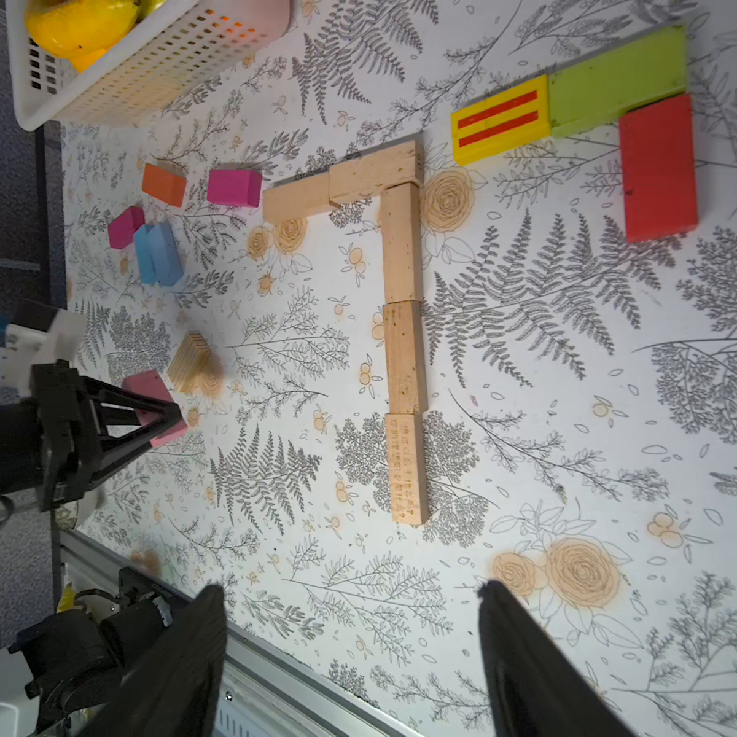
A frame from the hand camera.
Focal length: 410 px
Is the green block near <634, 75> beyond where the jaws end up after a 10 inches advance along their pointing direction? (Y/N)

N

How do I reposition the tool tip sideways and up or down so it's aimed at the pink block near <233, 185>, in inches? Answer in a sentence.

I'd say 4.4 inches to the left and 2.4 inches up.

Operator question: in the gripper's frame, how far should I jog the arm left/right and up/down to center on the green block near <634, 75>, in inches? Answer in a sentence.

To line the gripper up with the green block near <634, 75> in its own frame, it should move 5.7 inches to the right and 4.7 inches up.

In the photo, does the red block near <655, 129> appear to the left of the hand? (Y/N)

N

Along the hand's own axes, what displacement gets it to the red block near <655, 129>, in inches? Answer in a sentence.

The TCP reaches the red block near <655, 129> after a tool-frame translation of 6.0 inches to the right, 3.8 inches up and 6.9 inches forward.

